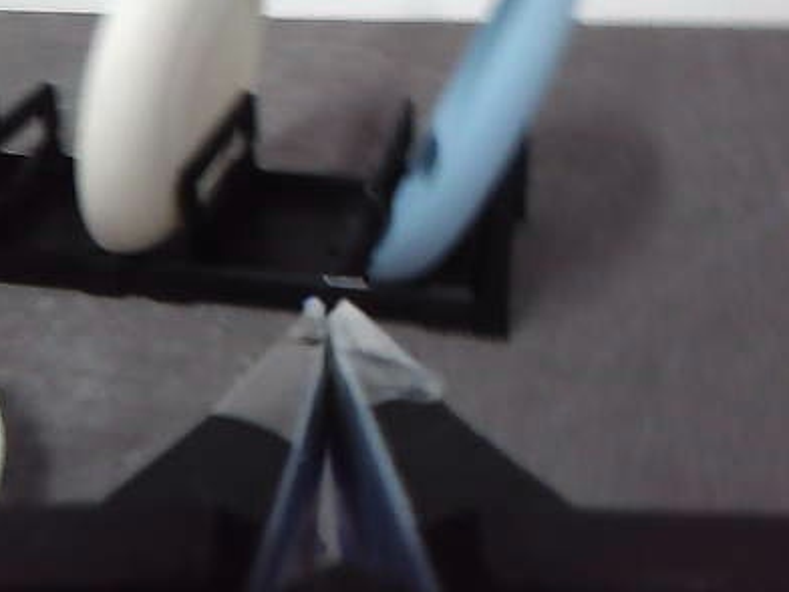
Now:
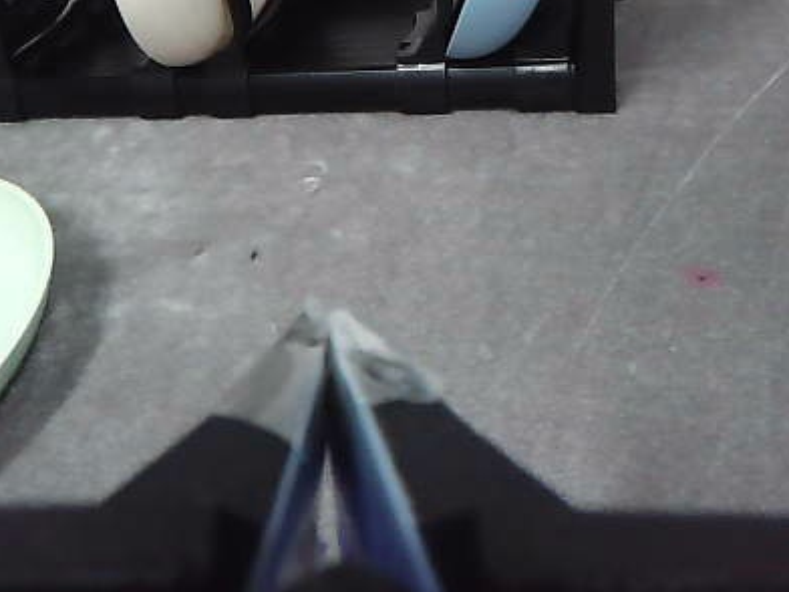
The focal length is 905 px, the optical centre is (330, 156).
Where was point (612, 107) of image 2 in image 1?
[504, 334]
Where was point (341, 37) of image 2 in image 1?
[275, 229]
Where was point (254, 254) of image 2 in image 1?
hidden
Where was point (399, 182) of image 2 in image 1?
hidden
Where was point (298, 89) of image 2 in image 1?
[234, 285]
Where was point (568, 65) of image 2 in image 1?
[470, 293]
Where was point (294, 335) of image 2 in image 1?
on the gripper
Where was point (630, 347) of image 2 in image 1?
hidden
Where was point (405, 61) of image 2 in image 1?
[332, 273]
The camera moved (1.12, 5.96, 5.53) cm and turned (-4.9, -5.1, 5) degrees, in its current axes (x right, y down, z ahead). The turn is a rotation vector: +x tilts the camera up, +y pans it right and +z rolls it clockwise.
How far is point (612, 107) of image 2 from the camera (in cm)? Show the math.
Match in image 1: (504, 334)
Lens distortion: small
With the camera's turn undone = (504, 334) rotated by (4.9, 5.1, -5) degrees = (598, 238)
Parallax in y = 238 - 107 = 131 px
Pixels from centre = 238 - 156 = 82 px
Depth = (focal length * move down - pixels from centre * move ahead) / parallax = (905 * 5.96 - 82 * 5.53) / 131 = (5393.8 - 453.46) / 131 = 4940.34 / 131 = 37.7 cm
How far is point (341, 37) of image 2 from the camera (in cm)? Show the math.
Match in image 1: (275, 229)
Lens distortion: small
With the camera's turn undone = (275, 229) rotated by (4.9, 5.1, -5) degrees = (359, 152)
Parallax in y = 152 - 37 = 115 px
Pixels from centre = 152 - 156 = -4 px
Depth = (focal length * move down - pixels from centre * move ahead) / parallax = (905 * 5.96 - (-4) * 5.53) / 115 = (5393.8 - (-22.12)) / 115 = 5415.92 / 115 = 47.1 cm
